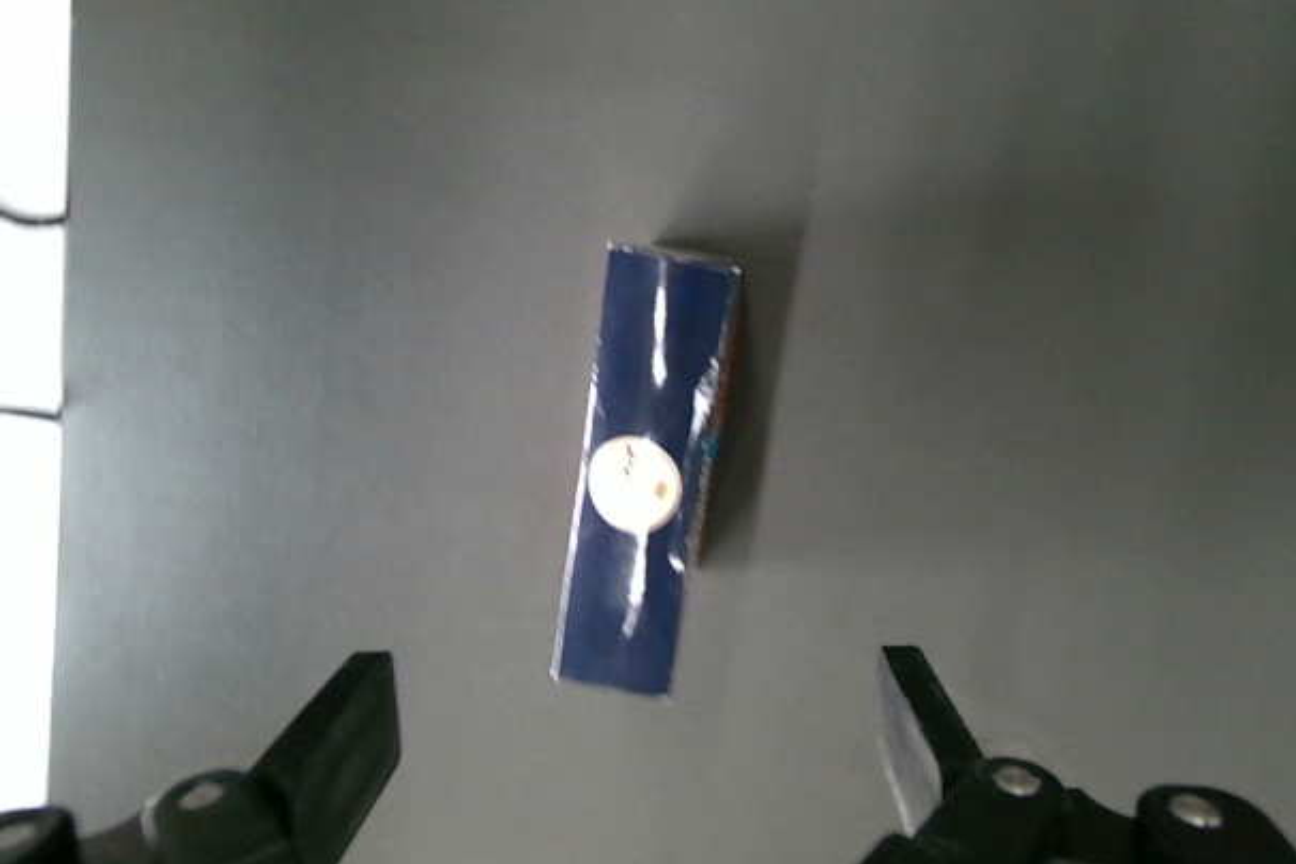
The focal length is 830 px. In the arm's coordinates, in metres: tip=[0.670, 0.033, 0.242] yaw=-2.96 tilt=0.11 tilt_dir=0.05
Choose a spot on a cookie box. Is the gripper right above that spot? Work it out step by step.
Cookie box: pixel (646, 469)
Spot straight below the gripper: (688, 496)
Error right in the picture ≈ -0.013 m
Error up in the picture ≈ 0.009 m
Picture right, in the arm's axes = (cos(yaw), sin(yaw)) = (cos(-2.96), sin(-2.96)) = (-0.984, -0.181)
Picture up, in the arm's axes = (-sin(yaw), cos(yaw)) = (0.181, -0.984)
Move = error right × picture right + error up × picture up = -0.013 × (-0.984, -0.181) + 0.009 × (0.181, -0.984) = (0.014, -0.007) m
New position = tip + move = (0.670, 0.033) + (0.014, -0.007) = (0.684, 0.026) m
Length of the move = √(0.014² + (-0.007)²) = 0.016 m
Lined up (within 0.02 m)? 0.016 < 0.02, so yes
